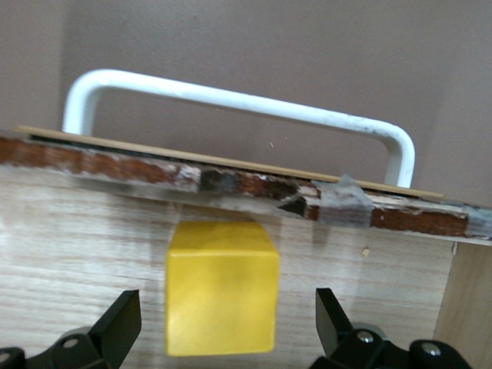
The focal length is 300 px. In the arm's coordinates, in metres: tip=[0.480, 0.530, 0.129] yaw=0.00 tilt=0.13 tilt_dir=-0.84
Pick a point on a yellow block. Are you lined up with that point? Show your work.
Yellow block: pixel (223, 267)
Going straight down, the gripper lands at: (228, 293)
Offset right in the picture ≈ -0.002 m
Offset up in the picture ≈ 0.036 m
Picture right, in the arm's axes = (cos(yaw), sin(yaw)) = (cos(0.00), sin(0.00)) = (1.000, 0.000)
Picture up, in the arm's axes = (-sin(yaw), cos(yaw)) = (0.000, 1.000)
Move = offset right × picture right + offset up × picture up = -0.002 × (1.000, 0.000) + 0.036 × (0.000, 1.000) = (-0.002, 0.036) m
Goal = tip + move = (0.480, 0.530) + (-0.002, 0.036) = (0.478, 0.566) m
Length of the move = √((-0.002)² + 0.036²) = 0.036 m
Lined up (within 0.02 m)? 0.036 ≥ 0.02, so no
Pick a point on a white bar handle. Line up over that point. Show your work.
White bar handle: pixel (86, 90)
Going straight down, the gripper lands at: (228, 293)
Offset right in the picture ≈ -0.057 m
Offset up in the picture ≈ 0.107 m
Picture right, in the arm's axes = (cos(yaw), sin(yaw)) = (cos(0.00), sin(0.00)) = (1.000, 0.000)
Picture up, in the arm's axes = (-sin(yaw), cos(yaw)) = (0.000, 1.000)
Move = offset right × picture right + offset up × picture up = -0.057 × (1.000, 0.000) + 0.107 × (0.000, 1.000) = (-0.057, 0.107) m
Goal = tip + move = (0.480, 0.530) + (-0.057, 0.107) = (0.423, 0.637) m
Length of the move = √((-0.057)² + 0.107²) = 0.121 m
Lined up already (within 0.02 m)? 0.121 ≥ 0.02, so no
